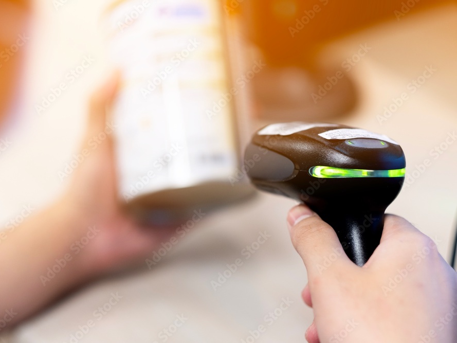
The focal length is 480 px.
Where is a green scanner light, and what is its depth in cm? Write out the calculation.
Position in the image: (353, 173)
Edge pixels: (309, 172), (404, 174)
Size in the image = √((404 − 309)² + (174 − 172)²) = 95 px
True size ≈ 4.8 cm
Distance from the camera = focal length × true size / size in the image = 480 × 4.8 / 95 = 24.3 cm
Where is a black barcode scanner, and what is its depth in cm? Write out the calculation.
Position in the image: (331, 176)
Edge pixels: (254, 136), (388, 205)
Size in the image = √((388 − 254)² + (205 − 136)²) = 151 px
True size ≈ 7.9 cm
Distance from the camera = focal length × true size / size in the image = 480 × 7.9 / 151 = 25.1 cm
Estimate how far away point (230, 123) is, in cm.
35.6
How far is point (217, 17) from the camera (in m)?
0.346
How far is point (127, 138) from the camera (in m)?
0.351
